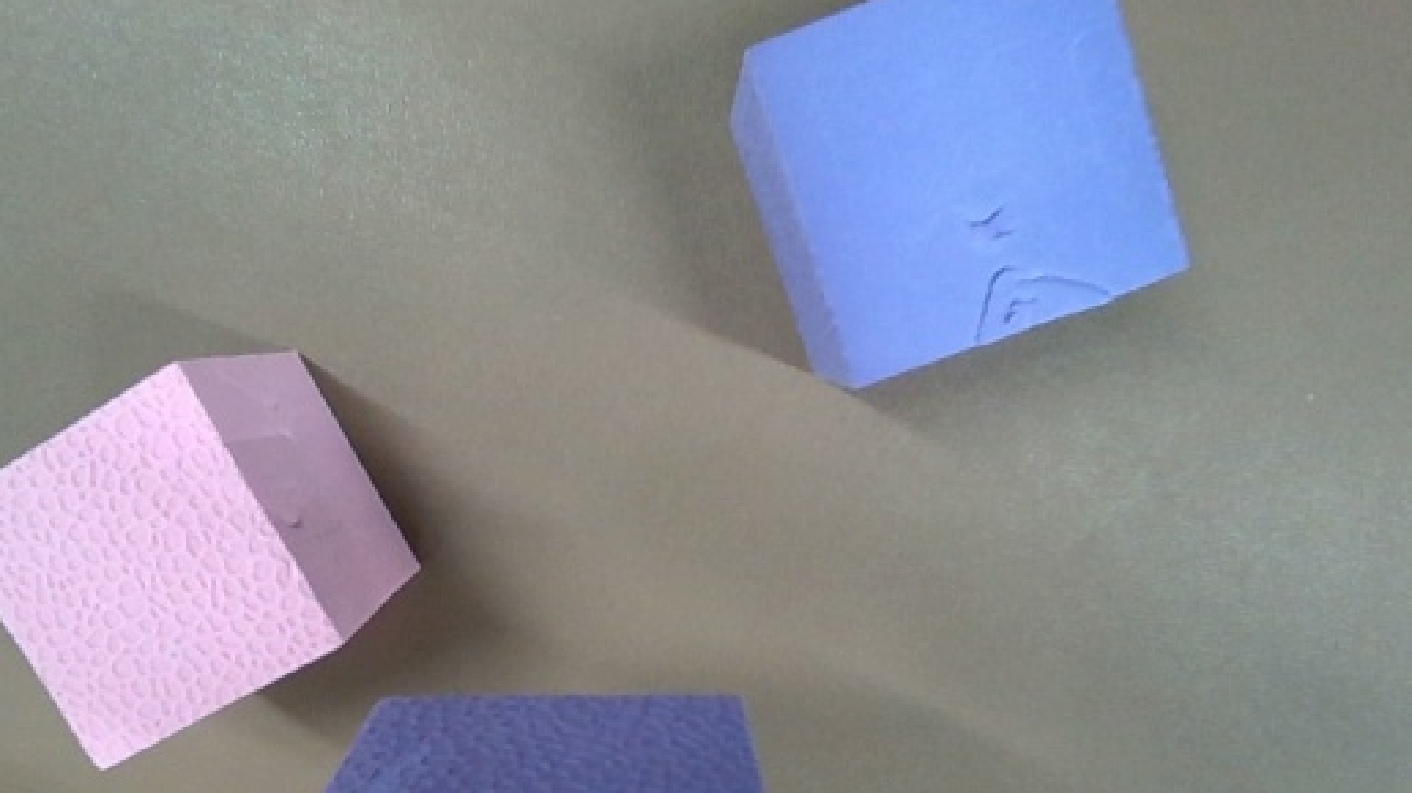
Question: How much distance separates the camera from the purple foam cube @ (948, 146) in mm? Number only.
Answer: 178

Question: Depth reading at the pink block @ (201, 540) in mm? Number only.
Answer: 199

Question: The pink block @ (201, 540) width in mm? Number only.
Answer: 80

